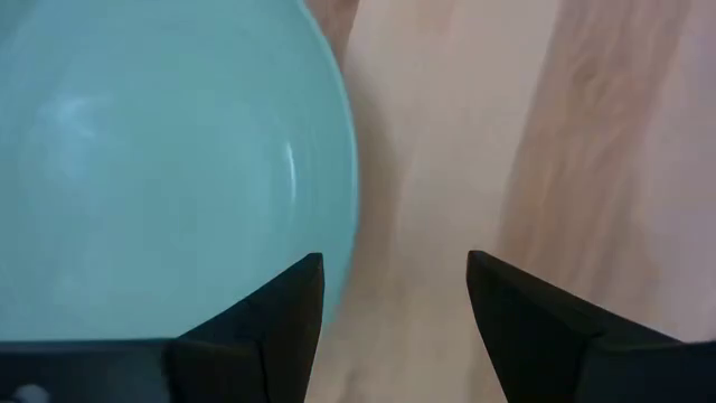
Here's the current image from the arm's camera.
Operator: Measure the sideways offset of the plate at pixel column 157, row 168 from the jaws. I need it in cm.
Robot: For the plate at pixel column 157, row 168: 11.6 cm to the left.
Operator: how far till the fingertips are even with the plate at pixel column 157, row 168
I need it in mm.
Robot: 85 mm forward.
